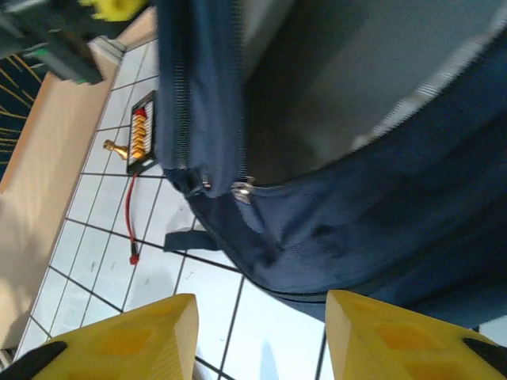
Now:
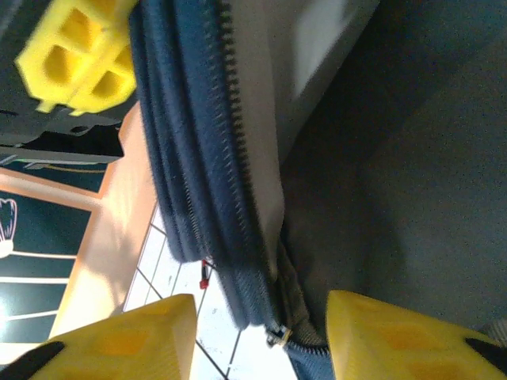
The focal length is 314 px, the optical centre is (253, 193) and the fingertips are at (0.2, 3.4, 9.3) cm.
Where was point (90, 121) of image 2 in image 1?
[100, 29]
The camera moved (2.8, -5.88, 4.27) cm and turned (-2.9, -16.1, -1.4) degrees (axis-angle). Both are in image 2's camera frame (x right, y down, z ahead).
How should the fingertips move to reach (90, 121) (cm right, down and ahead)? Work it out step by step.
Match in image 1: (100, 29)
Lens distortion: small
Without the rotation = (100, 29) rotated by (2.9, 16.1, 1.4) degrees = (200, 21)
Disparity in x = 200 - 90 = 110 px
Pixels from centre = 200 - 253 = -53 px
Depth = (focal length * move right - pixels from centre * move ahead) / disparity = (314 * 2.8 - (-53) * 4.27) / 110 = (879.2 - (-226.31)) / 110 = 1105.51 / 110 = 10.1 cm
Right of the camera = (x - centre x) * depth / focal length = (90 - 253) * 10.1 / 314 = -5.2 cm
Down from the camera = (y - centre y) * depth / focal length = (121 - 193) * 10.1 / 314 = -2.3 cm
Offset = (right, down, depth) - fingertips = (-5.2, -2.3, 10.1) - (0.2, 3.4, 9.3) = (-5.4, -5.7, 0.8) cm
Between the fingers? no
